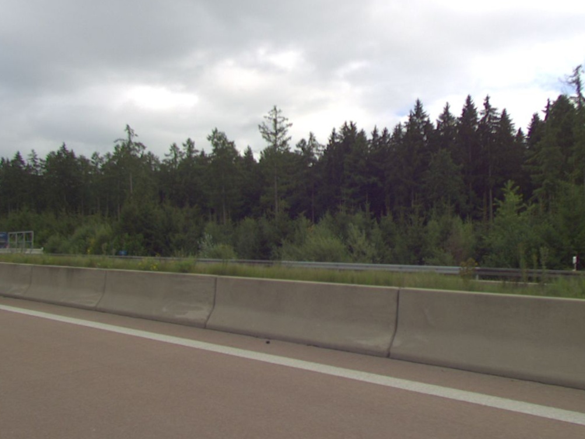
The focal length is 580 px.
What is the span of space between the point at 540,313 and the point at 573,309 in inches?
12.5

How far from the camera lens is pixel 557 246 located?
38.2 metres

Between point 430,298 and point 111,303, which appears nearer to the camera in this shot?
point 430,298

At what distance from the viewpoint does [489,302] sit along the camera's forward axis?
617 cm

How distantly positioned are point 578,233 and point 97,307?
34856 millimetres

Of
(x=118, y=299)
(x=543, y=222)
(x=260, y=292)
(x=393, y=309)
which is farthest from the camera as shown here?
(x=543, y=222)

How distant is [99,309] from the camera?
11.6 m

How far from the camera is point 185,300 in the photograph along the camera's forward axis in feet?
32.4

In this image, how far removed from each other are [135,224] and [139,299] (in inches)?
2789

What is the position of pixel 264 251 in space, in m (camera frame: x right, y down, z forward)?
(-2.85, 3.25, 60.45)

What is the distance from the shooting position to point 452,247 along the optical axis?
49.0 meters

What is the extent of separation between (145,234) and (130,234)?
237 cm

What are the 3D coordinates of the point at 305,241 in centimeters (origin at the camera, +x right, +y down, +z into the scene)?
(125, 204, 5361)

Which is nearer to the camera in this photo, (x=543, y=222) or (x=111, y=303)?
(x=111, y=303)

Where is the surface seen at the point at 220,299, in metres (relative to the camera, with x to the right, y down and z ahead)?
(-1.14, 1.24, 9.28)

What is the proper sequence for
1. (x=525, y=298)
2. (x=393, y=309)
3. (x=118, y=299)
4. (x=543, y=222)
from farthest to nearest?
(x=543, y=222) > (x=118, y=299) > (x=393, y=309) > (x=525, y=298)

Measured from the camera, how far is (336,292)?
7661 mm

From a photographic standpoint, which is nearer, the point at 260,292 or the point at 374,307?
the point at 374,307

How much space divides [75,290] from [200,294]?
428 cm

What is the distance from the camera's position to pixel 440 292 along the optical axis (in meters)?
6.65

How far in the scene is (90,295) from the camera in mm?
12157

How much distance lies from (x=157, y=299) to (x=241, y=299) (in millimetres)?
2241

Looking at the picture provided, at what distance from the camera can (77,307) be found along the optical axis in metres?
12.1
